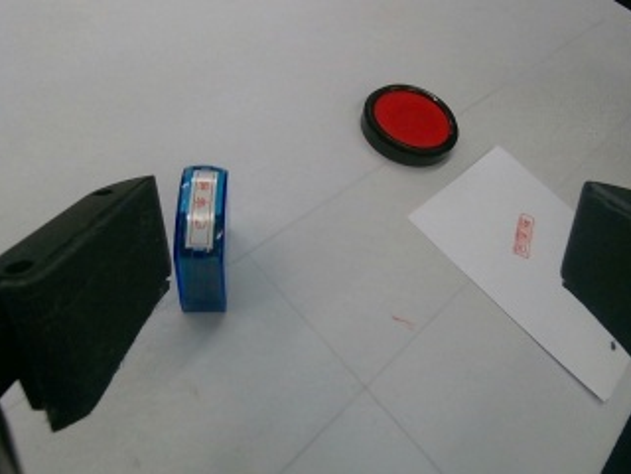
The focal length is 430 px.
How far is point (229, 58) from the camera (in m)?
0.309
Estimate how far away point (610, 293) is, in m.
0.079
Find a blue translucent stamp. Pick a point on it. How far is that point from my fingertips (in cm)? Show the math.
Where the fingertips would meet: at (356, 218), depth ≈ 10.8 cm
Blue translucent stamp: at (202, 198), depth ≈ 17.9 cm
Ahead = object depth − fingertip depth = 17.9 − 10.8 = 7.1 cm
Right of the fingertips ≈ -6.1 cm
Down from the fingertips ≈ -1.2 cm
Total distance = √(ahead² + right² + down²) = √(7.1² + (-6.1)² + (-1.2)²) = 9.4 cm
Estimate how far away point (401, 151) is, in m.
0.281
